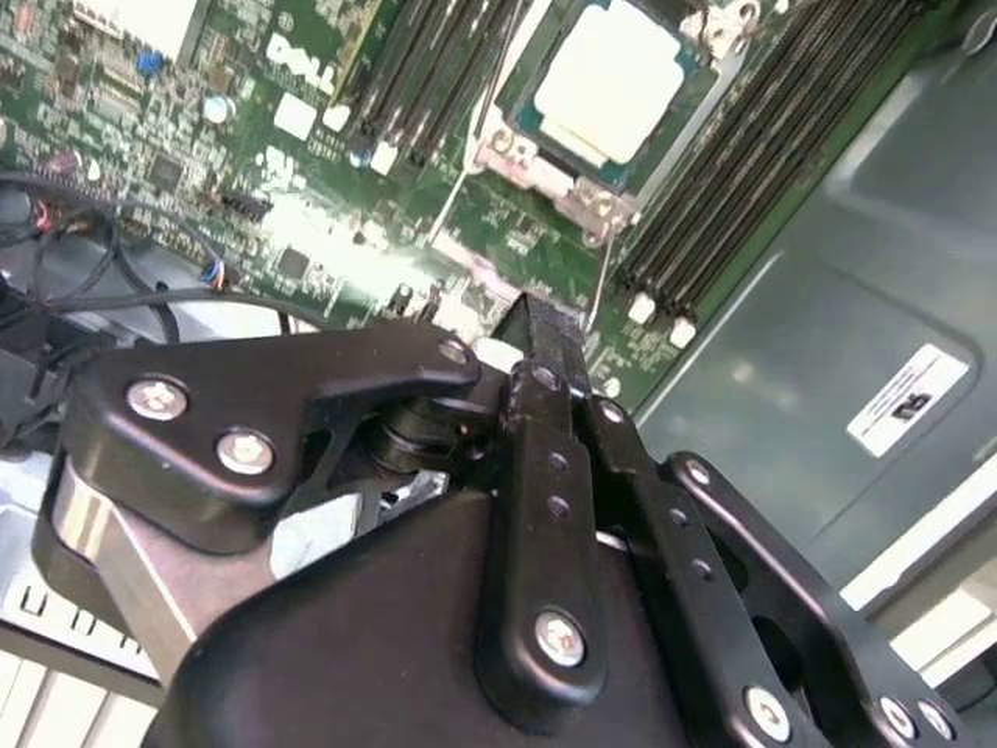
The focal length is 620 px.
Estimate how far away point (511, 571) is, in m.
0.071
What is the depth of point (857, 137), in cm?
23.7
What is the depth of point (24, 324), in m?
0.206
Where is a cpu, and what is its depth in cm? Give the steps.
Location: (611, 80)
Opposite edges: (560, 51), (660, 116)
Size in pixels = √((660 − 560)² + (116 − 51)²) = 119 px
Real size ≈ 4.3 cm
Distance = focal length × real size / size in pixels = 620 × 4.3 / 119 = 22.4 cm
